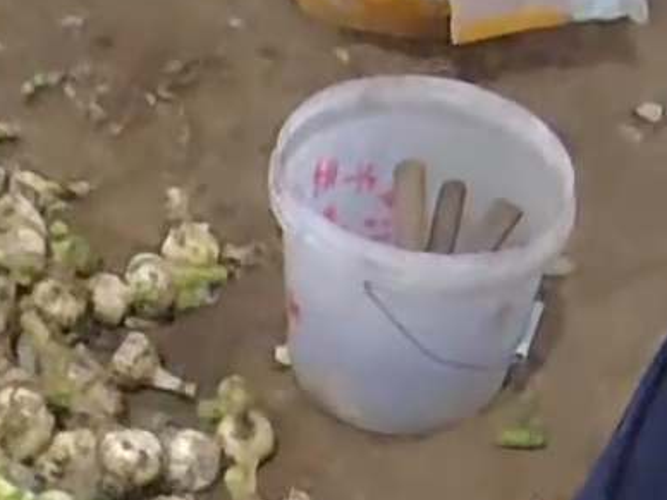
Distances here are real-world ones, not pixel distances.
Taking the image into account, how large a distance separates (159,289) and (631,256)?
49.9 centimetres

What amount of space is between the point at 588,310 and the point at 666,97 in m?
0.304

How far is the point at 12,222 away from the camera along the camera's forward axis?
0.996m

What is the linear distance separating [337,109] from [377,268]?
222 mm

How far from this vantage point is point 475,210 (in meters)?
0.891

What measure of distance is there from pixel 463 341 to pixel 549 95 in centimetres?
52.6

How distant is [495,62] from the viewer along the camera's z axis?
4.047ft

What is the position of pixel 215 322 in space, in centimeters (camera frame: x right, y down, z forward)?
(-11.2, 6.9, 98.5)

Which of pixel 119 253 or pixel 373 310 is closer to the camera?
pixel 373 310

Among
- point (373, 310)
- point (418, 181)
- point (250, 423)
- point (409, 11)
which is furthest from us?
point (409, 11)

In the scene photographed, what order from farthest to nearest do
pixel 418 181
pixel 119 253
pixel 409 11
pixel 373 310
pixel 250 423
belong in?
1. pixel 409 11
2. pixel 119 253
3. pixel 418 181
4. pixel 250 423
5. pixel 373 310

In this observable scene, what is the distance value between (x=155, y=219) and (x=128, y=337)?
0.213 metres

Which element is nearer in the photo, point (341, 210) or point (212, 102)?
point (341, 210)

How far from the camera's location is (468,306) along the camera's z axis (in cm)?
76.5

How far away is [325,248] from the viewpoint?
762mm

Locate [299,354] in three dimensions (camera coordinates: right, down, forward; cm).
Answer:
(-3.0, 9.3, 90.7)

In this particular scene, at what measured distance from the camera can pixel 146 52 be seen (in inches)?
52.04

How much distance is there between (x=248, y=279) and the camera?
3.372ft

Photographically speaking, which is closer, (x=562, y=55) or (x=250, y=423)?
(x=250, y=423)

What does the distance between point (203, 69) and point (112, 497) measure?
0.545 metres

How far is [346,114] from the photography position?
2.997 ft

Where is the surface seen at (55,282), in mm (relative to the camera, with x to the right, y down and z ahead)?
(-244, 29, 915)

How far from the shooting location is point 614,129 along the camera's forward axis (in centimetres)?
118.3
